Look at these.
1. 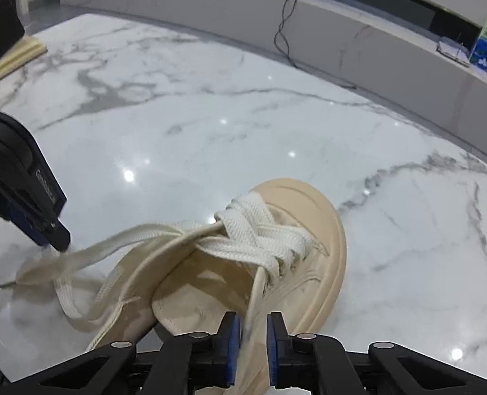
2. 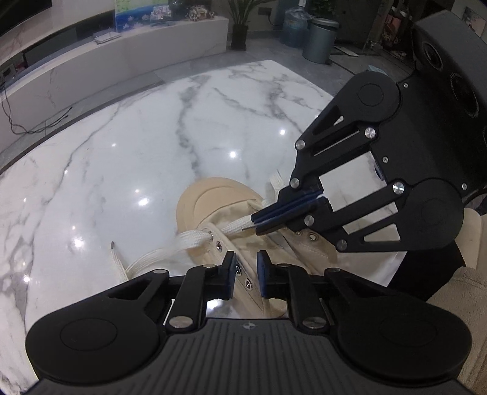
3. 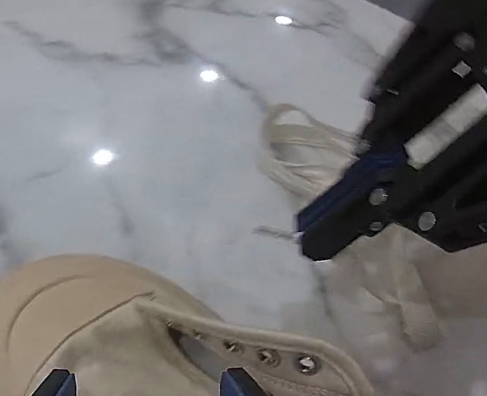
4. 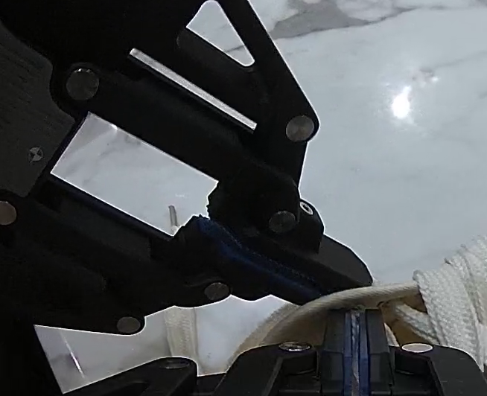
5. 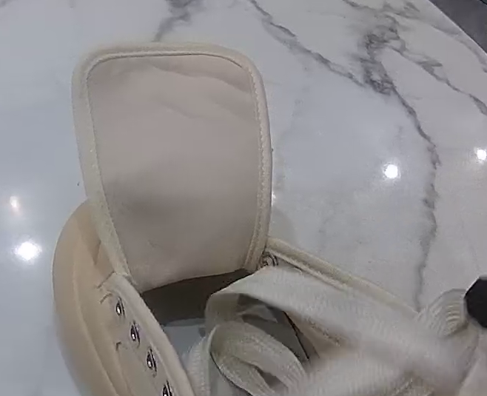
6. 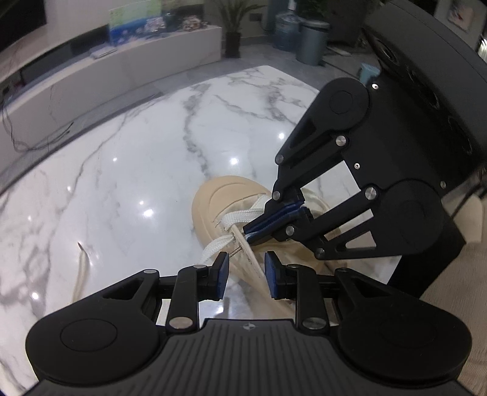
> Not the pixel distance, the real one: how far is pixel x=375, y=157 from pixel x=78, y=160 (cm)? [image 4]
22.2 centimetres
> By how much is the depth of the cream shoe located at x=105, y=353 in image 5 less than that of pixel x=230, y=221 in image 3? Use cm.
13.0 centimetres
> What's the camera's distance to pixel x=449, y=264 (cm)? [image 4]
17.3 centimetres
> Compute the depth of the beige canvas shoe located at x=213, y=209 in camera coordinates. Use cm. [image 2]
22.3 centimetres
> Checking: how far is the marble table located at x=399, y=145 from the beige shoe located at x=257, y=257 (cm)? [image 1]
36.6 centimetres
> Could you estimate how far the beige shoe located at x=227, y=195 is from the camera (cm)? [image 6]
24.8 centimetres
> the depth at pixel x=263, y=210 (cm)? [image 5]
22.4 centimetres
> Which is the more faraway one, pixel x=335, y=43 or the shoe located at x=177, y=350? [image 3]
pixel x=335, y=43
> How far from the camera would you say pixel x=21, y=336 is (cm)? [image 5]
24.9 centimetres
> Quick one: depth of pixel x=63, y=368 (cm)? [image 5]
24.3 centimetres
